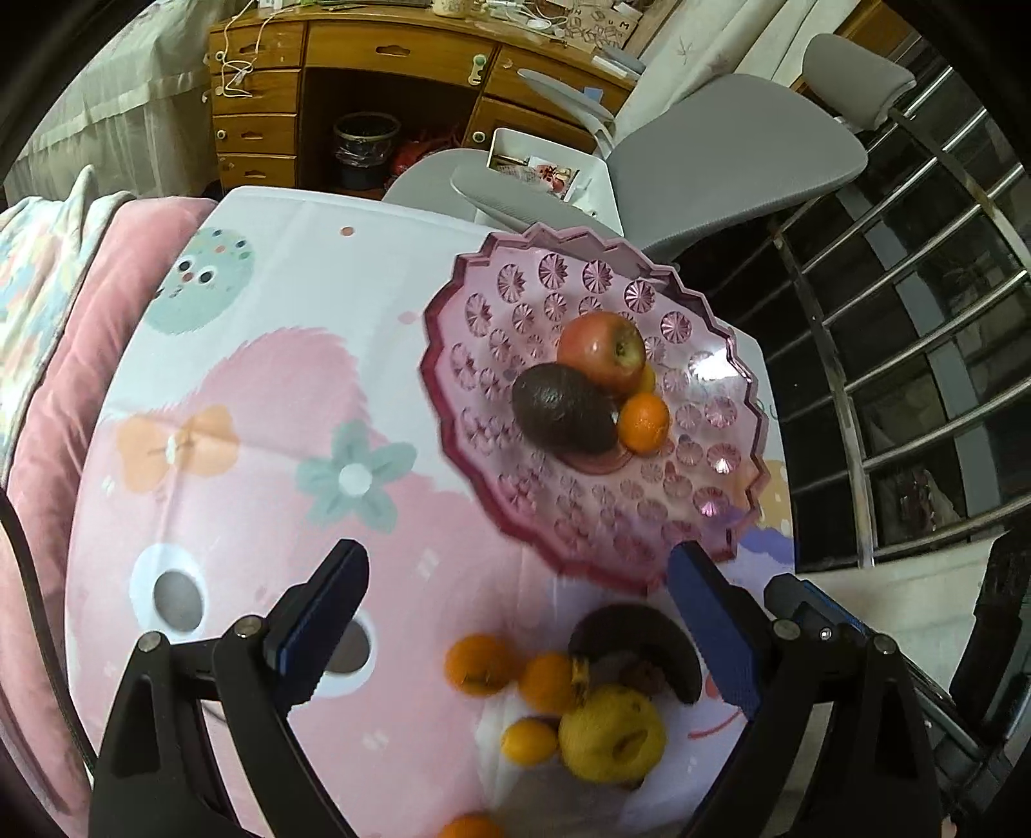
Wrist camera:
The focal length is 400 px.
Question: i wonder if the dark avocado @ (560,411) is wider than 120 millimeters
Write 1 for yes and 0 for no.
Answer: 0

